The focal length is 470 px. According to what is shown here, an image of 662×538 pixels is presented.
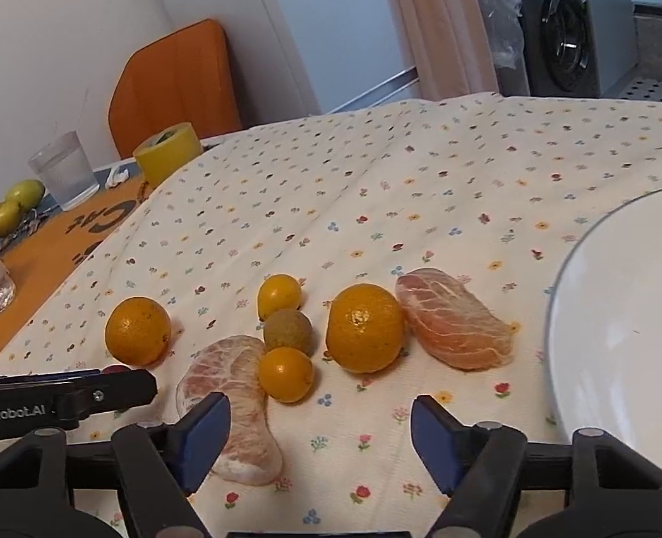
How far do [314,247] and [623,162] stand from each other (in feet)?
0.744

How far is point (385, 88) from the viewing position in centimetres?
108.3

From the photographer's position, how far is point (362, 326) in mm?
200

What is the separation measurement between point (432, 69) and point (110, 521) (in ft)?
3.900

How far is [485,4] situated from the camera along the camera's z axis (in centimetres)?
117.7

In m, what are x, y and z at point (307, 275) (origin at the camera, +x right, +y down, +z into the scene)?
(-0.014, 0.004, 0.292)

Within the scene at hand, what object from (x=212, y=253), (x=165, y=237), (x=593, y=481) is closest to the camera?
(x=593, y=481)

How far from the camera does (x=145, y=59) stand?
3.712 feet

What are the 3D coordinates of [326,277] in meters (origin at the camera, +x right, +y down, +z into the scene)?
(-0.003, 0.005, 0.284)

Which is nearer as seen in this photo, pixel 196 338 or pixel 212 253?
pixel 196 338

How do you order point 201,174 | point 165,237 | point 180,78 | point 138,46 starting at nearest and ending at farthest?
point 165,237
point 201,174
point 180,78
point 138,46

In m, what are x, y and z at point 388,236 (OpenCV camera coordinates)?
(0.037, -0.021, 0.299)

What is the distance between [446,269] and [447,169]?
0.392 ft

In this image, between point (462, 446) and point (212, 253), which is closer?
point (462, 446)

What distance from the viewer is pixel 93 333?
0.979 feet

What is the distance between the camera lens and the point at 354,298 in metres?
0.209

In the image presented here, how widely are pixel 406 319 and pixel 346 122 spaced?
0.329 meters

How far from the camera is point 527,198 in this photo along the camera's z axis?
0.920 ft

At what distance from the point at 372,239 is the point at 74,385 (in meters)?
0.197

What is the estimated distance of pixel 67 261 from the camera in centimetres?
46.6

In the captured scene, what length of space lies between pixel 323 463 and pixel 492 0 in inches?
55.33

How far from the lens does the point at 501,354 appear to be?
190mm

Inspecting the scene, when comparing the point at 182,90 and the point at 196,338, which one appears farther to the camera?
the point at 182,90
